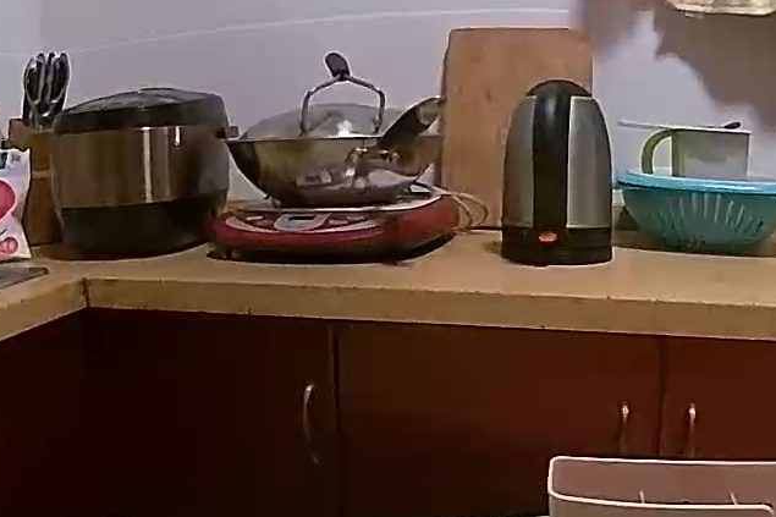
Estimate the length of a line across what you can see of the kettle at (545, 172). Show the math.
Real size: about 14.3 cm
Opposite edges: (502, 172), (611, 172)
Size in pixels = 611 - 502 = 109 px
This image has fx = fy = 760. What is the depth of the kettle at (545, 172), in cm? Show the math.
Distance = focal length * real size / size in pixels = 760 * 14.3 / 109 = 99.7 cm
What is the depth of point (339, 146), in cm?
98.0
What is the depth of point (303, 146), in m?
0.989
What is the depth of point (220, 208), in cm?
115.3
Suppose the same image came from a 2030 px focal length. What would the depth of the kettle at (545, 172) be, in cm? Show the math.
Distance = focal length * real size / size in pixels = 2030 * 14.3 / 109 = 266.3 cm
